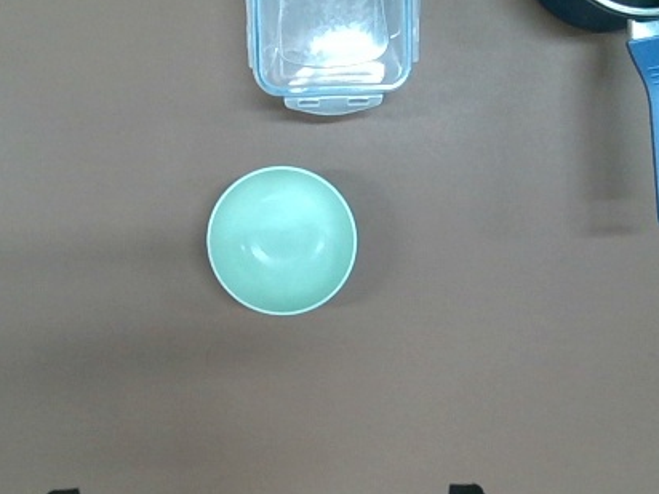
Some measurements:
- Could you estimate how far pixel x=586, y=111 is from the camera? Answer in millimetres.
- 587 millimetres
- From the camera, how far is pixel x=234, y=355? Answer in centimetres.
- 61.7 centimetres
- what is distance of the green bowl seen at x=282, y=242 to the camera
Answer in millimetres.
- 600 millimetres
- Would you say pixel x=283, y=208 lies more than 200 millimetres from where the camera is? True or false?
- true
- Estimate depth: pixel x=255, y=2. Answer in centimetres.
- 51.5 centimetres
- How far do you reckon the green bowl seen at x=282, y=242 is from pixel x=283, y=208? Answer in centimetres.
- 3.2 centimetres
